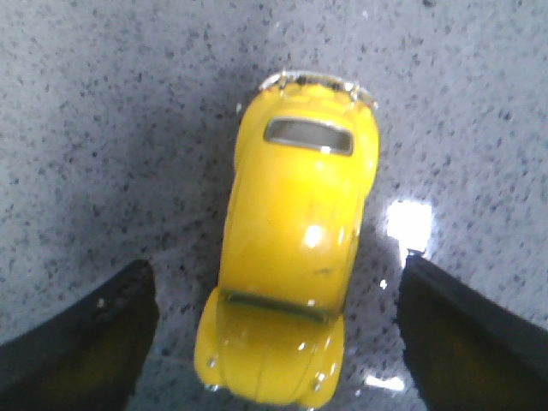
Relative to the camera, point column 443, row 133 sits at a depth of 147 millimeters.
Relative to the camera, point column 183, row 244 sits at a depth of 151 millimeters.
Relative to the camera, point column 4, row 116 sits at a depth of 153 millimeters.
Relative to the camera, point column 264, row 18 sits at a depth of 149 millimeters.
